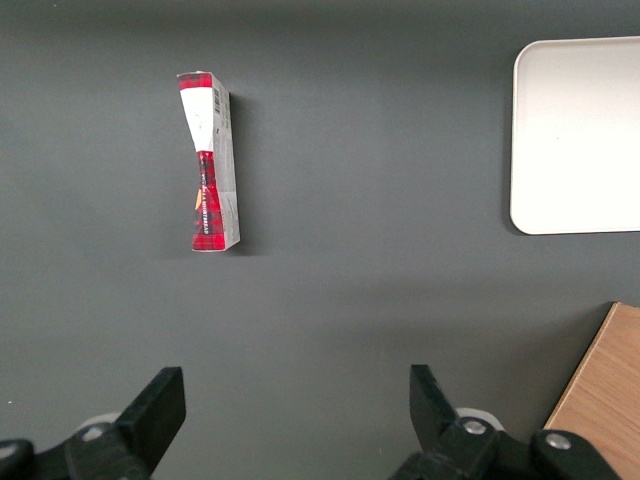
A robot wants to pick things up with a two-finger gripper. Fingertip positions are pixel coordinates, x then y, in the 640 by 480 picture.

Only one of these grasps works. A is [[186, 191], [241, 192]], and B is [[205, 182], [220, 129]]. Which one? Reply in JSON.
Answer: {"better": "A", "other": "too_narrow"}

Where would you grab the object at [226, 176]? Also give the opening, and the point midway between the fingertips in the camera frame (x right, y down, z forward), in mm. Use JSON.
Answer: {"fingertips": [[187, 164], [238, 148]], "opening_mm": 68, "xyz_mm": [-138, -111, 483]}

